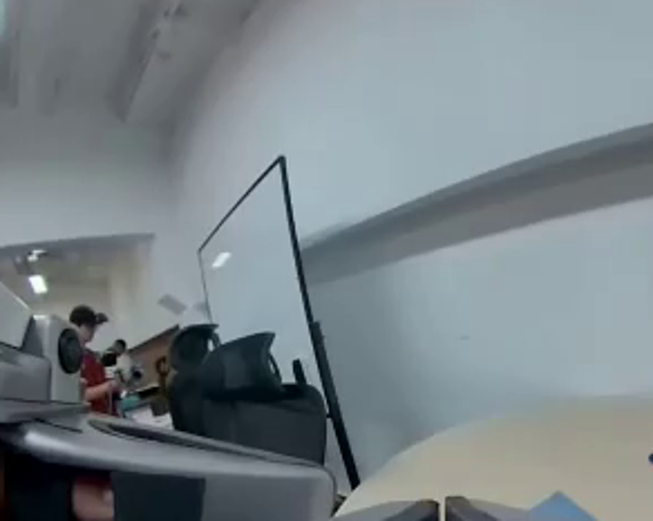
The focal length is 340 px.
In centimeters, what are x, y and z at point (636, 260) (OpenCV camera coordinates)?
(85.0, -4.0, 69.7)

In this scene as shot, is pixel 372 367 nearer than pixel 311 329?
No

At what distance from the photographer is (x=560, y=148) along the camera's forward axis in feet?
2.521

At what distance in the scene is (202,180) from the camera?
2.642 meters

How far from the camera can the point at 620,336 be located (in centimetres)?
71.9

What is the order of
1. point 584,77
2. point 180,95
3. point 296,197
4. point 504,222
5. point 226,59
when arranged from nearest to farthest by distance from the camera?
point 584,77 → point 504,222 → point 296,197 → point 226,59 → point 180,95

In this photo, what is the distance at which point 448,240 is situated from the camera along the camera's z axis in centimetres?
120.4

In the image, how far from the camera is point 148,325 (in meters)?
3.460

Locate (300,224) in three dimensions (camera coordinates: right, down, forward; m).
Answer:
(-0.123, -0.169, 1.678)

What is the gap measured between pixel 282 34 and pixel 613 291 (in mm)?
2026

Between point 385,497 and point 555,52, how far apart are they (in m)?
1.259

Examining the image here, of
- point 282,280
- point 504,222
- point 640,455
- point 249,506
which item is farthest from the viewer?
point 282,280

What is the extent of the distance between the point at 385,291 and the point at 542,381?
0.750m

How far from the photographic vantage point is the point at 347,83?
142.3 cm

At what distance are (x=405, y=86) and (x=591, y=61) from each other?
637 millimetres

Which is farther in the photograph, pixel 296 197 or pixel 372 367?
pixel 296 197

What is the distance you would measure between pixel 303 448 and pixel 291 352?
0.537 metres

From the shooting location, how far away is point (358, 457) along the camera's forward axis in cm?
165.2

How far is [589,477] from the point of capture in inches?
16.81

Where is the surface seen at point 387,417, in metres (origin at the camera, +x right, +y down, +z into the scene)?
(0.262, 0.734, 1.470)

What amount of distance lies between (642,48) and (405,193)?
852mm

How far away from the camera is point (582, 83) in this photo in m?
0.713

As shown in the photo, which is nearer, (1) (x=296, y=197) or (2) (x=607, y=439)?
(2) (x=607, y=439)
